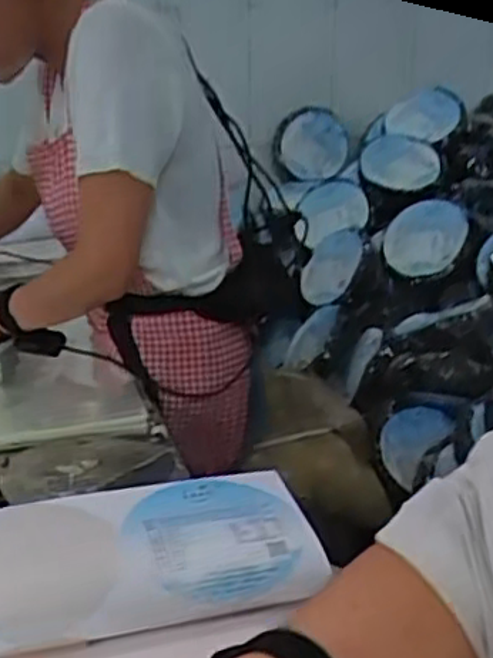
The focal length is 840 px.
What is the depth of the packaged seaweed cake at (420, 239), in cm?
149.0
